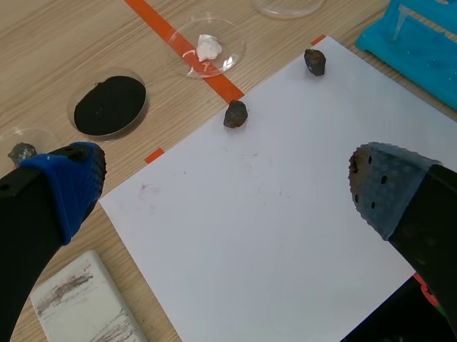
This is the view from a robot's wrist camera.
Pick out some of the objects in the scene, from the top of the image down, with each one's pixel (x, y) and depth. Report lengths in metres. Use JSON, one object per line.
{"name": "white mineral chunk", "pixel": [208, 47], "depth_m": 0.350}
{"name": "clear petri dish", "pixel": [181, 54], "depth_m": 0.370}
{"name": "dark rock", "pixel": [314, 59], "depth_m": 0.314}
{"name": "black powder", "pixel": [113, 103], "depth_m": 0.351}
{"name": "clear petri dish", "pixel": [110, 105], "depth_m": 0.351}
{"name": "dark rock", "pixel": [236, 114], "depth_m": 0.301}
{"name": "dark rock", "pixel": [21, 151], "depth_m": 0.335}
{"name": "orange tape strip", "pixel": [158, 152], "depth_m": 0.318}

